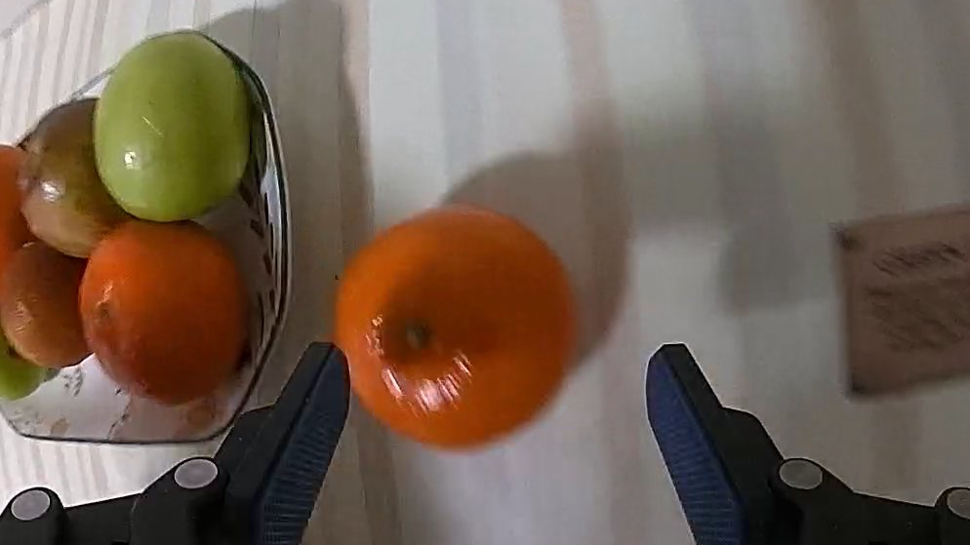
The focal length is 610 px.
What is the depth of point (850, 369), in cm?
14.1
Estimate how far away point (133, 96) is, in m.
0.158
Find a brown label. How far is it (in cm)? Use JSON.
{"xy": [941, 292], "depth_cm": 13.4}
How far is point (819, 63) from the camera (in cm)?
15.4
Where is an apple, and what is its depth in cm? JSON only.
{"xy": [171, 121], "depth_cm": 16.0}
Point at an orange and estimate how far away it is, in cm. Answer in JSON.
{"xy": [453, 310], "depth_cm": 13.4}
